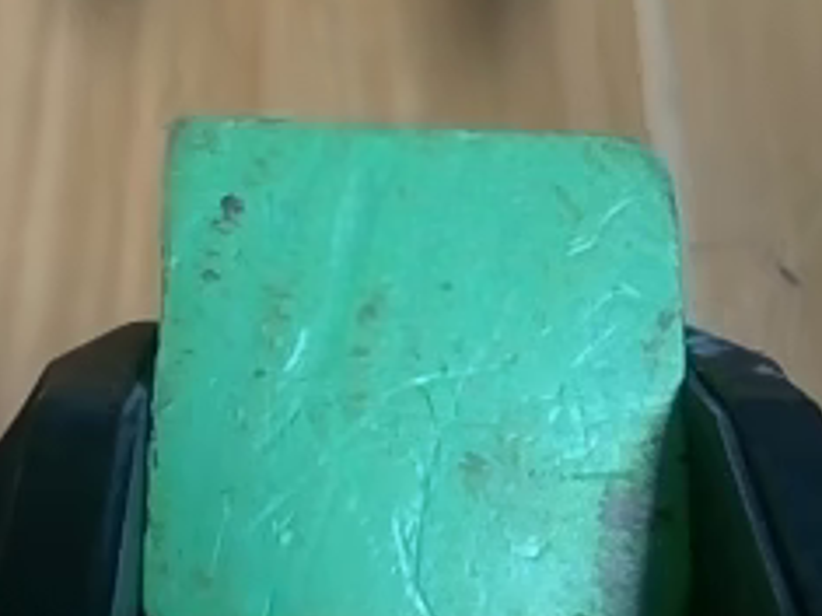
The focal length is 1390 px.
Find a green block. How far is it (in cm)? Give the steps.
Location: (417, 463)
Edge pixels: (155, 384), (672, 410)
Apparent size = √((672 - 155)² + (410 - 384)²) = 518 px
Actual size ≈ 4.1 cm
Distance = focal length × actual size / apparent size = 1390 × 4.1 / 518 = 11.0 cm
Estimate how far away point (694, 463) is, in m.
0.106
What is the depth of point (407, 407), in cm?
10.9
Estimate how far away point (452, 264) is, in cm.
11.3
